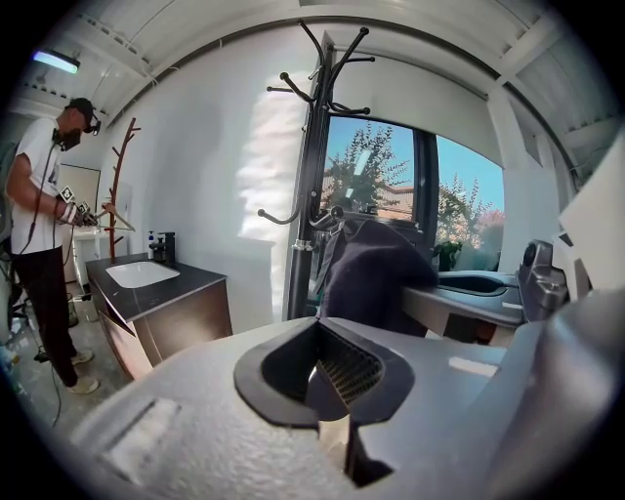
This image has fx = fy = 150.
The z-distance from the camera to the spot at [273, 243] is 60.8 centimeters.
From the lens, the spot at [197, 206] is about 63.2 centimeters away.
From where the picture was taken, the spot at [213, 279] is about 57.8 centimeters away.
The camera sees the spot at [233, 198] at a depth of 60.8 centimeters.
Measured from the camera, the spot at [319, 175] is 32.9 centimeters away.
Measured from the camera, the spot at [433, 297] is 8.9 centimeters away.
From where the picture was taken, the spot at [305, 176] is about 32.3 centimeters away.
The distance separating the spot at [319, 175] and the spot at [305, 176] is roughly 3.5 centimeters.
